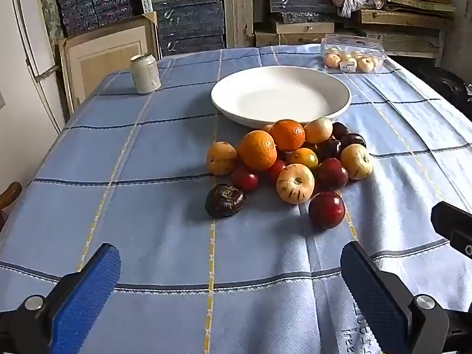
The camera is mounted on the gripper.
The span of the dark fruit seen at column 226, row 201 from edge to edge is 0.041 meters.
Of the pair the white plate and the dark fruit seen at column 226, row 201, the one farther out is the white plate.
